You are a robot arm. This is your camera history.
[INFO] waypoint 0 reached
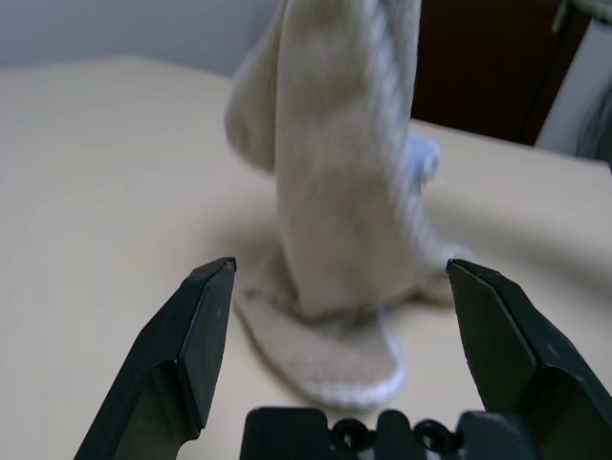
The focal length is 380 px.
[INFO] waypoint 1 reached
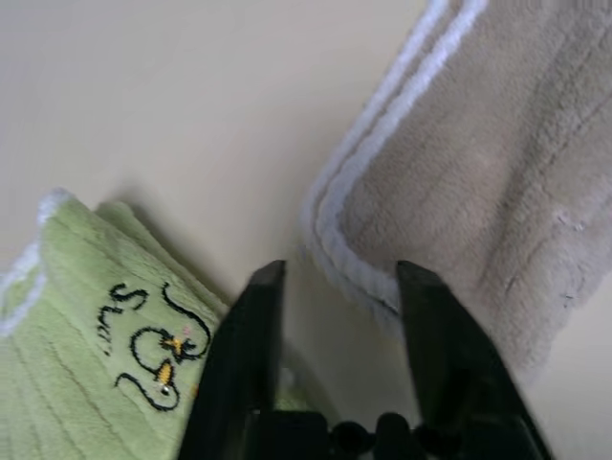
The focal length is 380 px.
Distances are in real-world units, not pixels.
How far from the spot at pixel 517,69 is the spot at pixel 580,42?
0.027 m
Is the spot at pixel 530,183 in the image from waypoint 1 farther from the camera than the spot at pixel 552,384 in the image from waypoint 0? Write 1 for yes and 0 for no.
1
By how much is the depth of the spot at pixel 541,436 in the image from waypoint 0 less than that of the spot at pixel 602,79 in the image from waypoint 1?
0.077 m
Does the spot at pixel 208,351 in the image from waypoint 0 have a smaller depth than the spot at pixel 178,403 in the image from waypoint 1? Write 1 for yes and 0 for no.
1
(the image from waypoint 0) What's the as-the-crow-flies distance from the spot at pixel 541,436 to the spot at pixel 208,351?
0.075 m
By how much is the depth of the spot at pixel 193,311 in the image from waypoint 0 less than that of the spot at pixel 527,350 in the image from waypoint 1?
0.060 m
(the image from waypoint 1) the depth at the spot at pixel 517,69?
0.158 m
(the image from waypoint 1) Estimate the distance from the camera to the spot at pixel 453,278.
0.155 m
